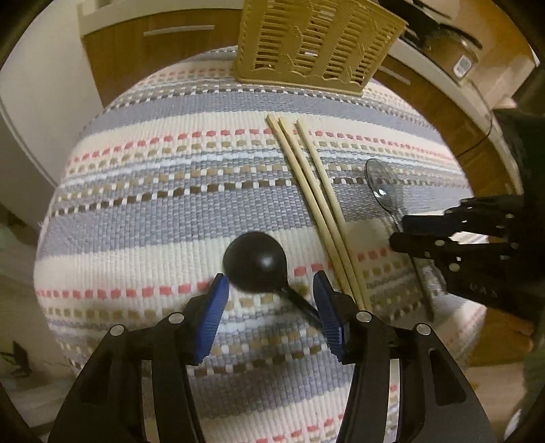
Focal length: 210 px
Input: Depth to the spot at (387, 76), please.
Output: Around 36.0 cm
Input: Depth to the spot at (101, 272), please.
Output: Around 11.0 cm
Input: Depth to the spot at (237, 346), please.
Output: Around 11.6 cm
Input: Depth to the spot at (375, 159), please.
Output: Around 19.8 cm
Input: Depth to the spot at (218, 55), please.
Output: Around 22.4 cm
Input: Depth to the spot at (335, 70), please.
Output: Around 20.0 cm
